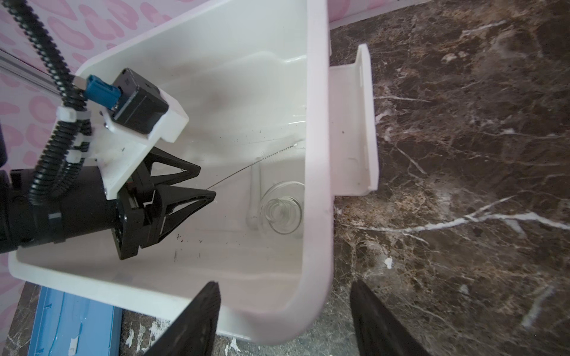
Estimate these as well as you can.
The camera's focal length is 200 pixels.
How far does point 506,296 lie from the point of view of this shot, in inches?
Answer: 7.3 in
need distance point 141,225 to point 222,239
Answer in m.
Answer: 0.148 m
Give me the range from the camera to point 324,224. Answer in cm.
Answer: 9.4 cm
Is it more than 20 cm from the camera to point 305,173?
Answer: no
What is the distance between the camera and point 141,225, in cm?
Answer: 17.5 cm
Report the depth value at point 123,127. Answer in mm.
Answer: 141 mm
